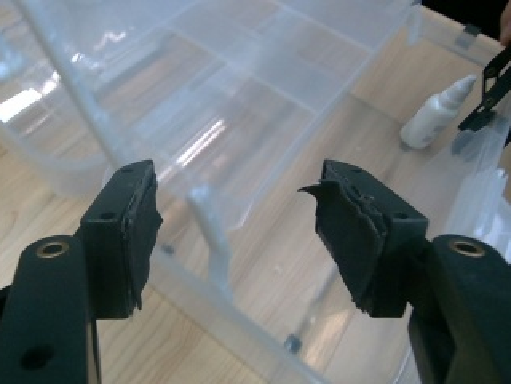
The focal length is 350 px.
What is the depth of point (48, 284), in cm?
6.3
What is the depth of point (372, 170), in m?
0.35
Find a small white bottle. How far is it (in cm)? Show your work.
Location: (435, 120)
Edges: (407, 146), (469, 76)
Size in the image = √((469 - 407)² + (146 - 76)²) = 94 px
Real size ≈ 8.5 cm
Depth = focal length × real size / size in the image = 350 × 8.5 / 94 = 31.6 cm
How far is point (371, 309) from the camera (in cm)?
8.4
